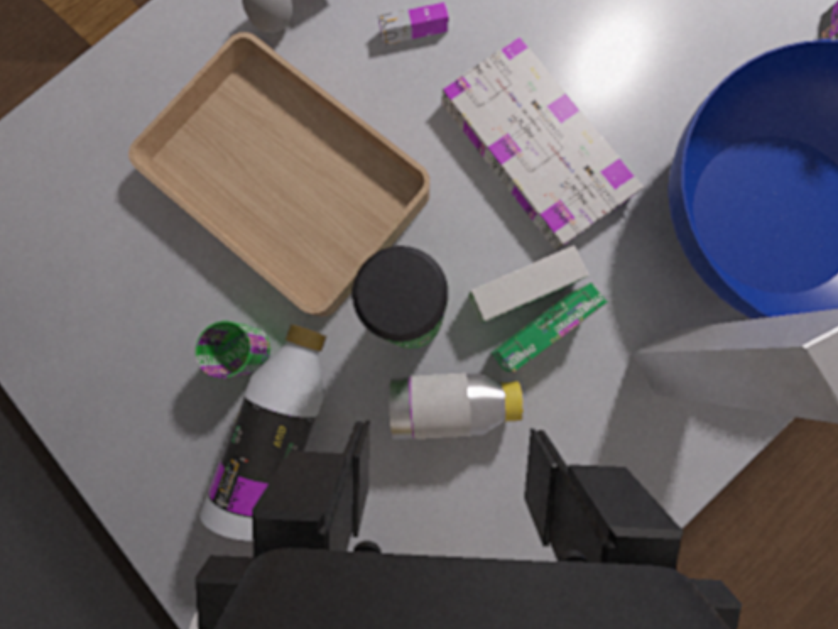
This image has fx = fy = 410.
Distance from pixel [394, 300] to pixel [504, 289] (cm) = 13.2
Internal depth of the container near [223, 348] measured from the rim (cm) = 3.9
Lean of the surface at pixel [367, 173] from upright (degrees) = 90
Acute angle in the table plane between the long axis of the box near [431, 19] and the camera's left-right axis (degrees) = 11
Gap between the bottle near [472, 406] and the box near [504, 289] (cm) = 4.0
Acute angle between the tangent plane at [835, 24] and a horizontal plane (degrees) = 90
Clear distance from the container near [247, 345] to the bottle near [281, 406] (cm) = 0.6
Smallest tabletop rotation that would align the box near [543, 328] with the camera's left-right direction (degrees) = 36
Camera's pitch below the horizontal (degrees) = 83
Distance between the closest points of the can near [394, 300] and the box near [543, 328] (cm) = 4.6
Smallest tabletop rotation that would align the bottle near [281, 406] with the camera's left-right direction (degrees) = 71
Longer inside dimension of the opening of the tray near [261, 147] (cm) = 21.4
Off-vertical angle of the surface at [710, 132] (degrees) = 53
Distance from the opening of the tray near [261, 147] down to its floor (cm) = 2.2
